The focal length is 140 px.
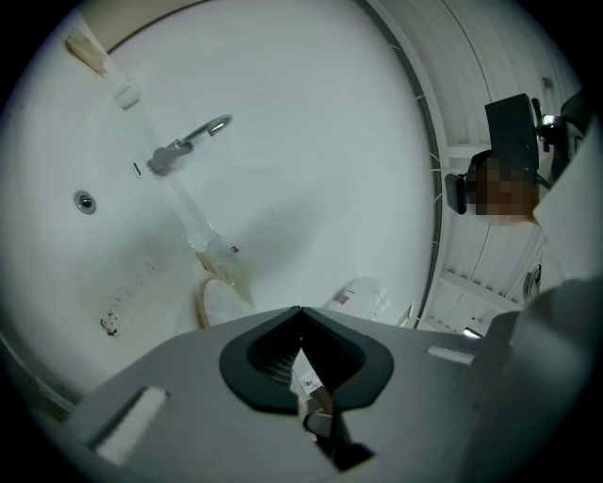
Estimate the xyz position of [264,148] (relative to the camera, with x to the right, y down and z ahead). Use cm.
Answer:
(-13.0, -31.4, 43.4)

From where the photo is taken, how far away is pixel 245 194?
1.483ft

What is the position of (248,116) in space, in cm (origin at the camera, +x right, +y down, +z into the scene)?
(-18.2, -41.8, 37.6)

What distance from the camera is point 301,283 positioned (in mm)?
659

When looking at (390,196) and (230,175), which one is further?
(390,196)

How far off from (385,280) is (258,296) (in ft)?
3.278

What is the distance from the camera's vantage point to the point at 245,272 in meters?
0.412

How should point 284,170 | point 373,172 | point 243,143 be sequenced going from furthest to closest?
point 373,172 → point 284,170 → point 243,143

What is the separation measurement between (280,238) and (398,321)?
2.233m

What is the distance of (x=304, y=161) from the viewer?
1.671 ft

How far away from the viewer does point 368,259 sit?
85.1cm

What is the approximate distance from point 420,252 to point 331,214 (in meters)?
1.374

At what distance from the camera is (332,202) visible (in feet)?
2.008

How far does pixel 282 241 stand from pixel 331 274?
34.4 cm

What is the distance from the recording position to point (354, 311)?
0.660m

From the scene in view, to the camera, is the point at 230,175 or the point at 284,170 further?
the point at 284,170

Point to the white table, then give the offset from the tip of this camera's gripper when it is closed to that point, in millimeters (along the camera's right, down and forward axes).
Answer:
(282, 141), offset (-79, -405, 341)

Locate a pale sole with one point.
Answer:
(221, 305)

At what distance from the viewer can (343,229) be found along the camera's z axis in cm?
68.4
